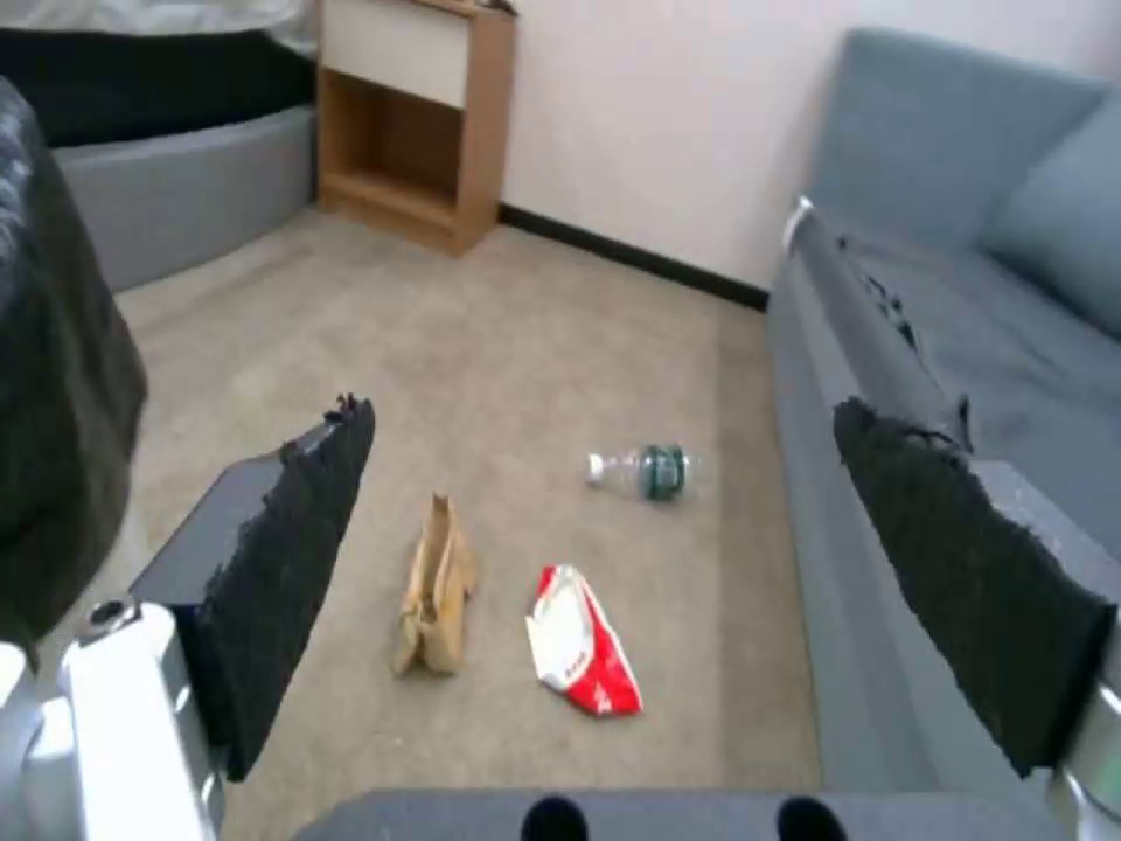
Operator: How much is the distance from the red-and-white packet at [582, 664] to the small bottle at [655, 471]? Tell me briefly.
Robot: About 32.1 centimeters.
Operator: how big is the small bottle lengthwise
Tell me briefly.
Robot: Approximately 16.1 centimeters.
Operator: The red-and-white packet: how wide? Tell me briefly.
Robot: It measures about 9.5 centimeters.
Operator: What is the depth value of the small bottle? Tell me briefly.
Robot: It's about 87.4 centimeters away.
